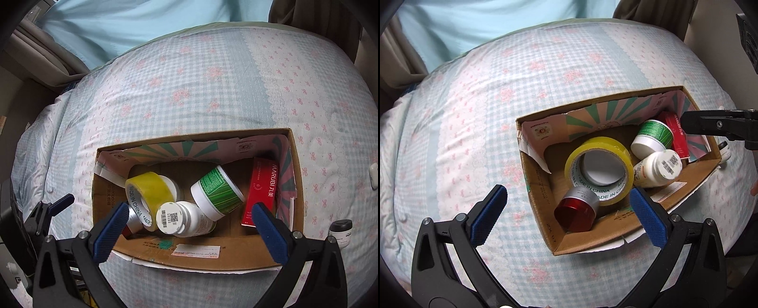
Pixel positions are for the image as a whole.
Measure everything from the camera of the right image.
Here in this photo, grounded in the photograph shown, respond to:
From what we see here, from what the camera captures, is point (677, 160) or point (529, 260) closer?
point (677, 160)

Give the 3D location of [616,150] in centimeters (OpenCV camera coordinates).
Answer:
(5.8, 0.7, 17.5)

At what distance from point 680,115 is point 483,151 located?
1.404 ft

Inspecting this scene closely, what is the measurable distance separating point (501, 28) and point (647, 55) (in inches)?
30.46

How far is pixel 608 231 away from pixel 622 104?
184 millimetres

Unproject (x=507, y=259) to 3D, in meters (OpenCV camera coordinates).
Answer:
(-0.116, 0.212, 0.192)

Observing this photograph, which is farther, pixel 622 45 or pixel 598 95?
pixel 622 45

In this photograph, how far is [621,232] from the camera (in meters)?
0.132

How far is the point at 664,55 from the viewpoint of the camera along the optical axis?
0.382 m

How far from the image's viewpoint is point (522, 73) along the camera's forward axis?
0.347 metres

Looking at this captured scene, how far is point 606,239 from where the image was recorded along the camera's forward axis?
12.8 cm

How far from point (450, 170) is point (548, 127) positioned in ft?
0.884

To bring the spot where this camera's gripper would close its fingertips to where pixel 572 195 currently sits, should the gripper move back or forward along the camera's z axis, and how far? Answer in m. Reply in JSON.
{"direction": "forward", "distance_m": 0.051}

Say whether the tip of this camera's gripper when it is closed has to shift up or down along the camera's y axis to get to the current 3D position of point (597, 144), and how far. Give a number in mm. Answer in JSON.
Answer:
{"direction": "up", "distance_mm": 36}

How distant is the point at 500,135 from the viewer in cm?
28.3

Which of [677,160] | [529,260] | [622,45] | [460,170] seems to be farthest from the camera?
[622,45]

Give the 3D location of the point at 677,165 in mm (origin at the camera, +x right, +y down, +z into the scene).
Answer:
(142, 27, 151)

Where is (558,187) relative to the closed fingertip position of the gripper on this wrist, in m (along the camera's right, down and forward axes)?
(-0.019, 0.036, 0.108)

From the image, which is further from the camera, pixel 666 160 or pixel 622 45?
pixel 622 45

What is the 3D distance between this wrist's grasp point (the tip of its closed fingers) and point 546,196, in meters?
0.077

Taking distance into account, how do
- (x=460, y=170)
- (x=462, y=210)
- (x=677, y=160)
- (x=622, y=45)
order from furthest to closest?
1. (x=622, y=45)
2. (x=460, y=170)
3. (x=462, y=210)
4. (x=677, y=160)

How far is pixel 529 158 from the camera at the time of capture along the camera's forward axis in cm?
18.1

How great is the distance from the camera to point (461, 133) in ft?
0.950

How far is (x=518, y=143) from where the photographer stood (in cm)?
16.8

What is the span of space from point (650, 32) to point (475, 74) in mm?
744

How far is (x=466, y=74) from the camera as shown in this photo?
0.374 metres

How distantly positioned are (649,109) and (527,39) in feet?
1.546
